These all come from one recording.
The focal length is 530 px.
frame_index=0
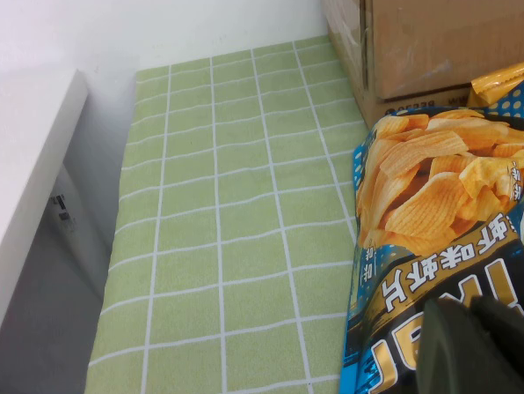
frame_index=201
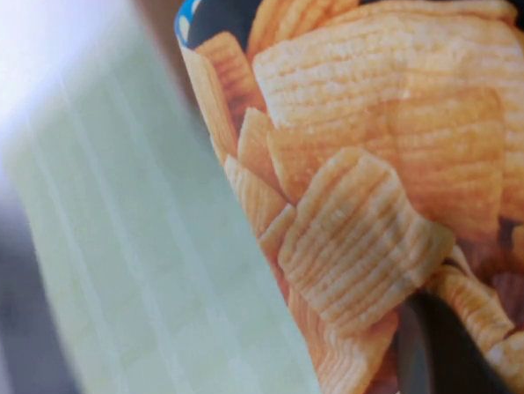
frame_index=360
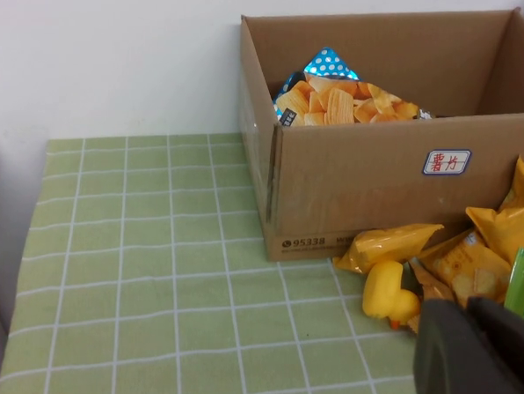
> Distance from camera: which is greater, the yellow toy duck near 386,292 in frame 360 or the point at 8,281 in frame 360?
point at 8,281 in frame 360
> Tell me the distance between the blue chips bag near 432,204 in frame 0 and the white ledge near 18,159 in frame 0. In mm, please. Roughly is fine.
373
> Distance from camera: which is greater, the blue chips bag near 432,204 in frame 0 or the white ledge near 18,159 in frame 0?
white ledge
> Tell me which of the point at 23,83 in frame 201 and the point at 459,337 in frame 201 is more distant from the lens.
point at 23,83 in frame 201
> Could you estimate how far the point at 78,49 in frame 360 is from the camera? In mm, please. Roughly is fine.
569
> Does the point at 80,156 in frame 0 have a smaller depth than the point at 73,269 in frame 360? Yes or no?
No.
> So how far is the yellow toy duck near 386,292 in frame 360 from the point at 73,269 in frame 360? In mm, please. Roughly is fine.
277
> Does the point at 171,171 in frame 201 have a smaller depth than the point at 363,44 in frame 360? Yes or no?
Yes.
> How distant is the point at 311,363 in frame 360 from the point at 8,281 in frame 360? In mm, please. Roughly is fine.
520
